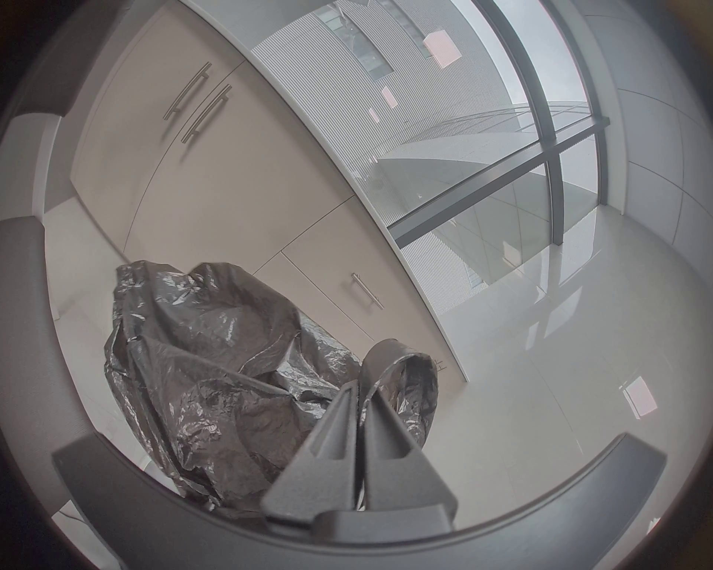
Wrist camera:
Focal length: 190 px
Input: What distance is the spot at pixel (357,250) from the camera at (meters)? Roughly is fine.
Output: Approx. 0.47m
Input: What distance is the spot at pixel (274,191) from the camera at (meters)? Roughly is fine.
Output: Approx. 0.37m
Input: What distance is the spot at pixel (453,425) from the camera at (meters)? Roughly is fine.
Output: Approx. 0.88m
